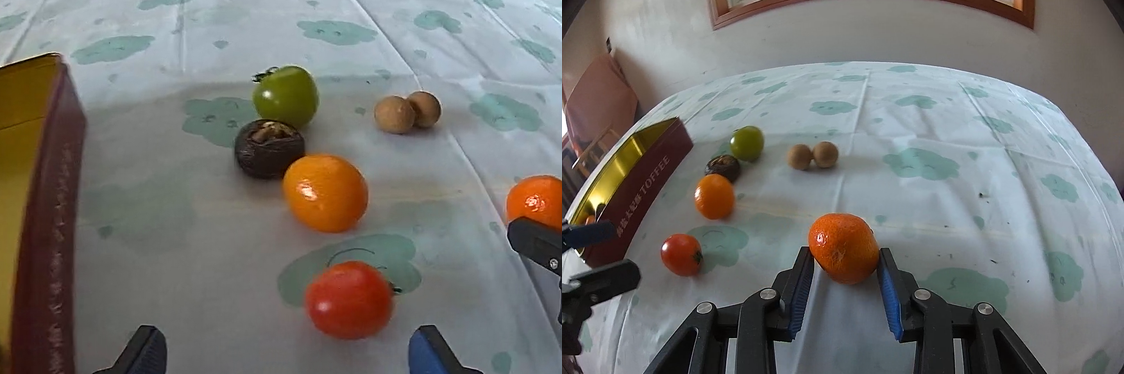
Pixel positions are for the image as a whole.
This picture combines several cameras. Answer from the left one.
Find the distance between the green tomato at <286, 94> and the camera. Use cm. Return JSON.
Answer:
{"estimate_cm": 20.3}
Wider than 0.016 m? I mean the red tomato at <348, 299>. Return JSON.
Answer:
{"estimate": true}
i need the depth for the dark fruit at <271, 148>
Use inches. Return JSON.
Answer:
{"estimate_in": 7.5}
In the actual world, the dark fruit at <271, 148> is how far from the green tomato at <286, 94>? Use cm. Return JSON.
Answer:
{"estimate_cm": 3.6}
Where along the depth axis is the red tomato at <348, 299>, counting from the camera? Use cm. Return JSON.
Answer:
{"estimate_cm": 14.1}
